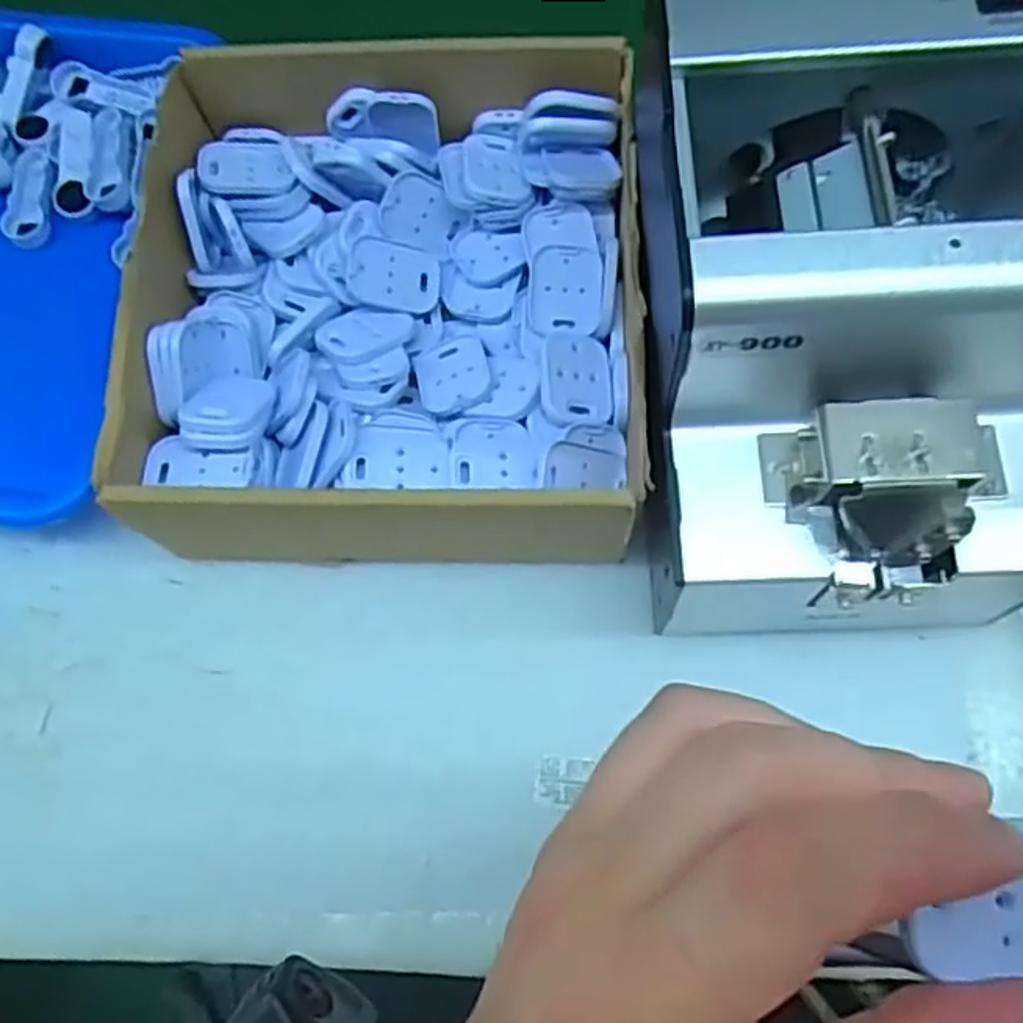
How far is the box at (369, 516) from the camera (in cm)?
36.3
